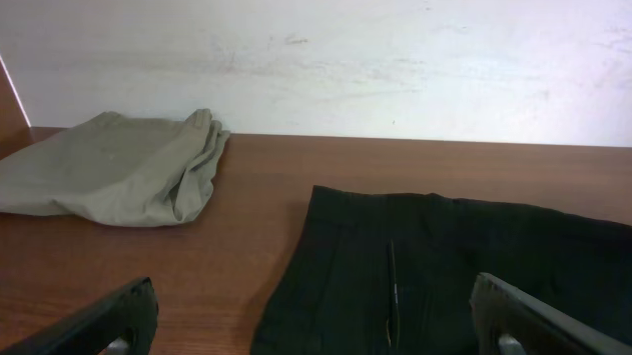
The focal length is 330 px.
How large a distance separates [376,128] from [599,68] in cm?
39.5

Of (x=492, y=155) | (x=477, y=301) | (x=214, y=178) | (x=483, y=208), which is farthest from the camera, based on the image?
(x=492, y=155)

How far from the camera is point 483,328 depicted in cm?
9.0

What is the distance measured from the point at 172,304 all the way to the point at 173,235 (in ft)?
0.329

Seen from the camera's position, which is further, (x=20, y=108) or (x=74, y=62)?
(x=20, y=108)

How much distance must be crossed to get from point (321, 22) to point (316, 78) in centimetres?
9.1

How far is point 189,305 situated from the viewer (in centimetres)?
29.3

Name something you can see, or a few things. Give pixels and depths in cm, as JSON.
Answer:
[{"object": "shorts", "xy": [456, 267], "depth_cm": 33.8}]

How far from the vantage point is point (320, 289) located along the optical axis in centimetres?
30.7

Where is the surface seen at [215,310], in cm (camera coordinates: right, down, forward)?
(-9.0, 11.9, 28.9)

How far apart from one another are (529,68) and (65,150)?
769 millimetres

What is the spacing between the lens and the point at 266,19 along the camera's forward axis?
53.0cm

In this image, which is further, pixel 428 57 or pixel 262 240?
pixel 428 57

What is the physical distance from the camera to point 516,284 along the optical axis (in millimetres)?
321

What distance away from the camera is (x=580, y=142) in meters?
0.628

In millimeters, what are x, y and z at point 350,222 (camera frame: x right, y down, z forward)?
(41, 54, 392)

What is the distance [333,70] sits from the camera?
0.569 meters

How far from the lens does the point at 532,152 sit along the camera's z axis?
0.597m
